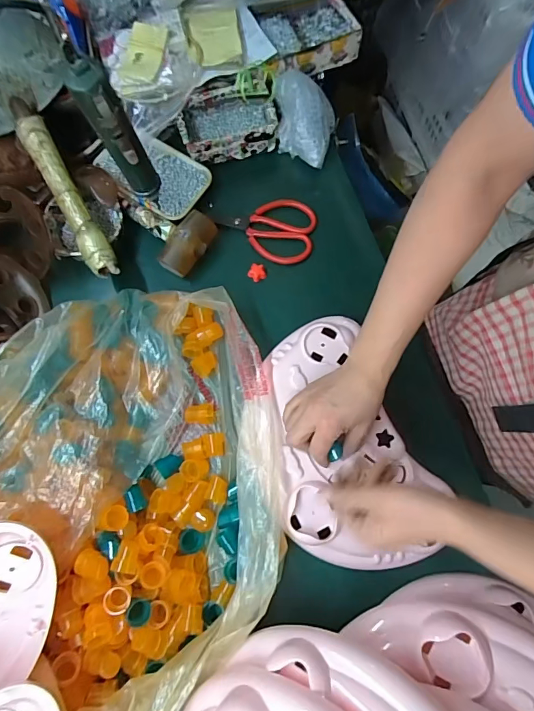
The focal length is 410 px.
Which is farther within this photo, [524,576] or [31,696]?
[31,696]

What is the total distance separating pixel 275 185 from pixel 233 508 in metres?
0.493

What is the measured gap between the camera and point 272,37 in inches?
26.40

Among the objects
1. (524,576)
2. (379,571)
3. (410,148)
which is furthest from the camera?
(410,148)

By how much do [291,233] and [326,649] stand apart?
0.528m

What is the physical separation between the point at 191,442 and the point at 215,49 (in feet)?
1.998

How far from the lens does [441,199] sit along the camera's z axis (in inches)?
13.92

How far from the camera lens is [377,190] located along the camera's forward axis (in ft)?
3.093

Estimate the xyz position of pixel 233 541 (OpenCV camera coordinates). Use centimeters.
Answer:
(-4.1, 23.0, 50.6)

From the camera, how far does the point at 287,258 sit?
2.034 feet

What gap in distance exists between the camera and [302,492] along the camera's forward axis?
1.661 feet

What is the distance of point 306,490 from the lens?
508 millimetres

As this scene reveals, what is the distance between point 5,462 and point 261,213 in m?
0.483

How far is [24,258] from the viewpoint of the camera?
0.613 m

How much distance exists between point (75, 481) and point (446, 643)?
1.423 ft

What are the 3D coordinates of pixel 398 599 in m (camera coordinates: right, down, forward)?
(0.157, 0.290, 0.487)

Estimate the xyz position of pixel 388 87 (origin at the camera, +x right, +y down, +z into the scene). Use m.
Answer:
(0.358, -0.792, 1.190)

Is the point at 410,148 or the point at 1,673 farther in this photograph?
the point at 410,148

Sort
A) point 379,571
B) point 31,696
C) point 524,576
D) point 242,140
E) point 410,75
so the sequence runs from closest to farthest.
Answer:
point 524,576 → point 31,696 → point 379,571 → point 242,140 → point 410,75

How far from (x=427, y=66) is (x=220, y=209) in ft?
2.375

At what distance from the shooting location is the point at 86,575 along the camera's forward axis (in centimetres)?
45.6

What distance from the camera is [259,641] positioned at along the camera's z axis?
432mm
